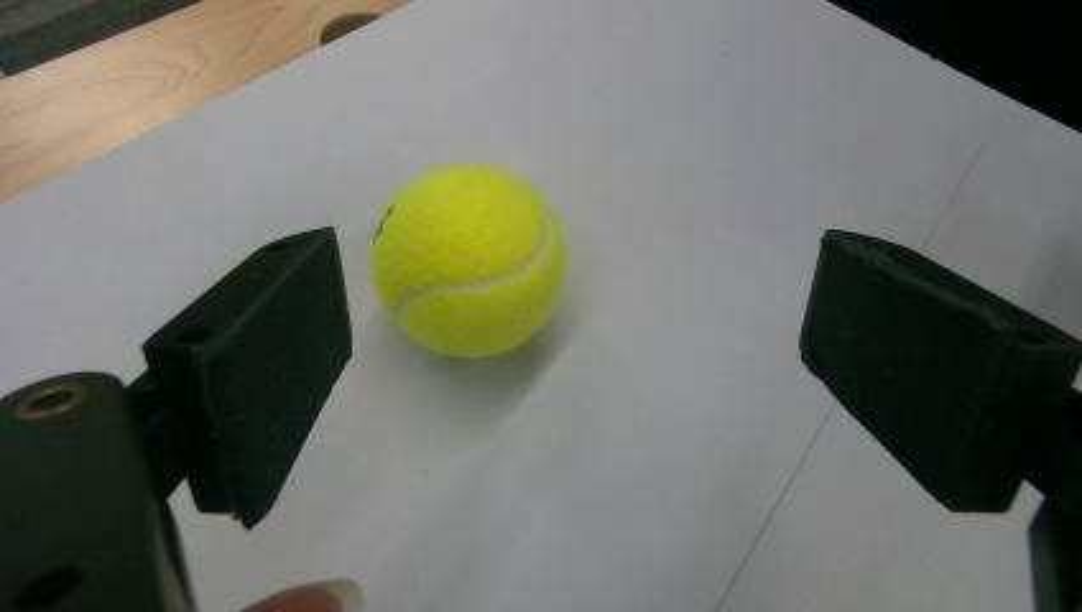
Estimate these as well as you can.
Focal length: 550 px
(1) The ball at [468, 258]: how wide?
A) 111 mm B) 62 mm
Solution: B
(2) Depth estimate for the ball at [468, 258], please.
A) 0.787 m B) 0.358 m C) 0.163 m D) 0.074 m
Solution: C
